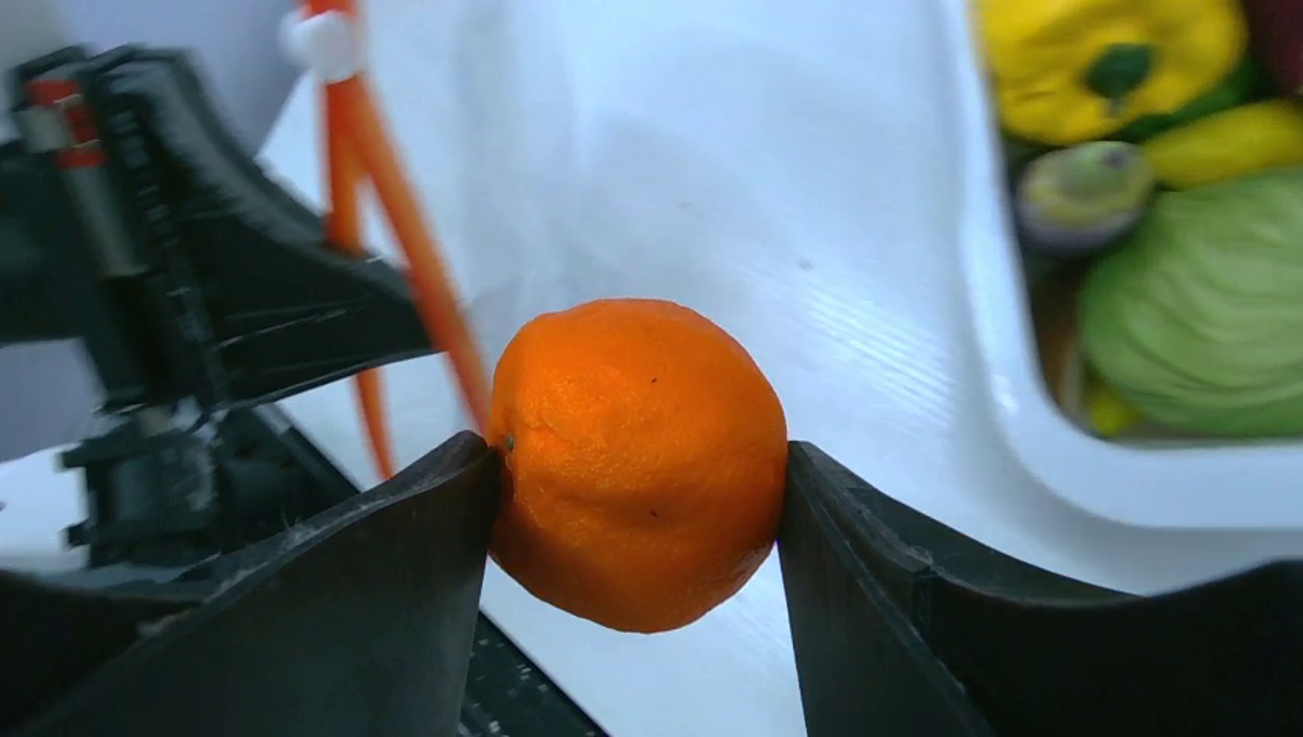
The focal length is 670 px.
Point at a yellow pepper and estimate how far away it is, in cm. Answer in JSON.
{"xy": [1097, 62], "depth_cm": 21.4}
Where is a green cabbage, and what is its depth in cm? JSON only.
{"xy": [1191, 295], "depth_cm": 20.4}
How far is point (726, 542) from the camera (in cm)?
11.9
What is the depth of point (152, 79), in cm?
16.7
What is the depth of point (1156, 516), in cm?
19.3
